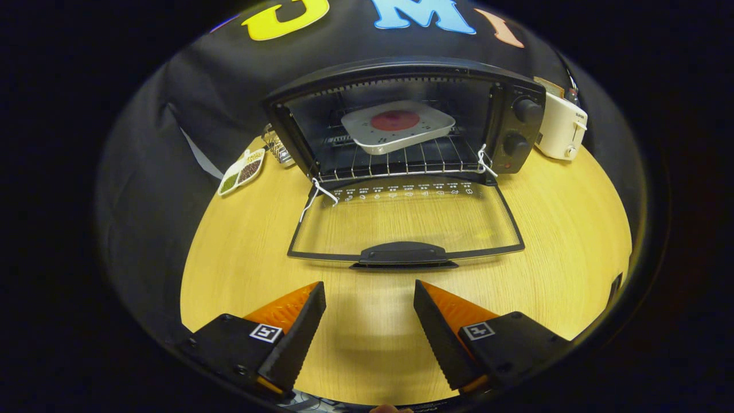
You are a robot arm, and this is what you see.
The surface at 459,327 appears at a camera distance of 7 centimetres.
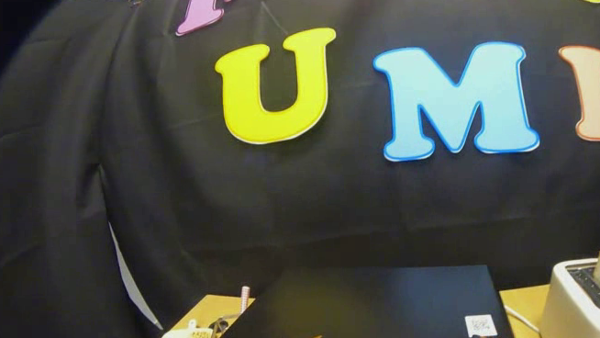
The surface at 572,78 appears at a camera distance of 45 centimetres.
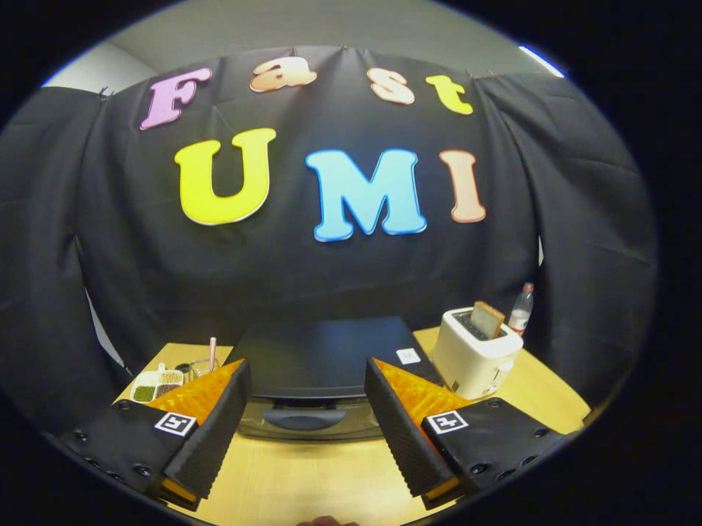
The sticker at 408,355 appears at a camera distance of 36 centimetres.
